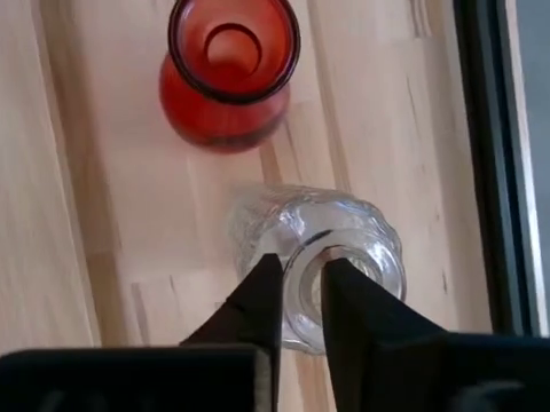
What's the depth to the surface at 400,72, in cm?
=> The camera is 23.1 centimetres from the surface at 400,72.
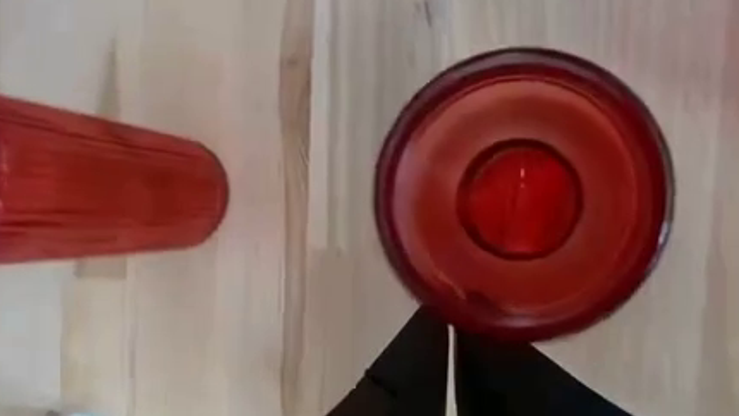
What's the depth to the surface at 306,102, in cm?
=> The camera is 25.1 centimetres from the surface at 306,102.
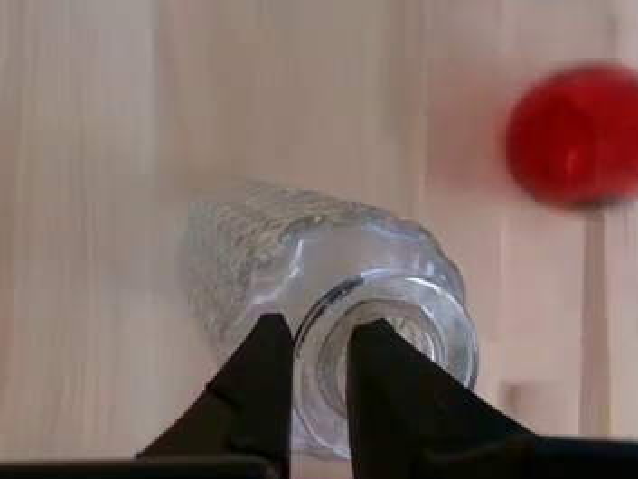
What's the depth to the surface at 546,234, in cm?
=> The camera is 30.8 centimetres from the surface at 546,234.
